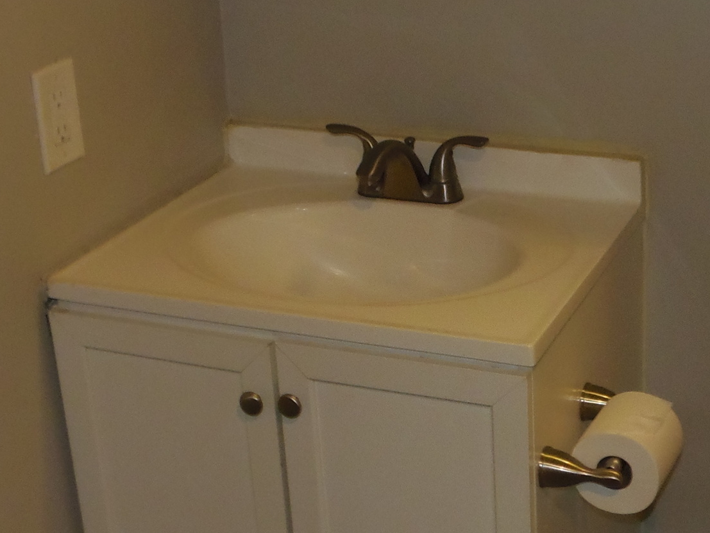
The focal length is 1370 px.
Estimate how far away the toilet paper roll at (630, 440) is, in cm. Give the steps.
Opposite edges: (627, 391), (627, 513)
Physical size ~ 14.0 cm
Size in the image = 513 - 391 = 122 px
Depth = focal length * physical size / size in the image = 1370 * 14.0 / 122 = 157.2 cm
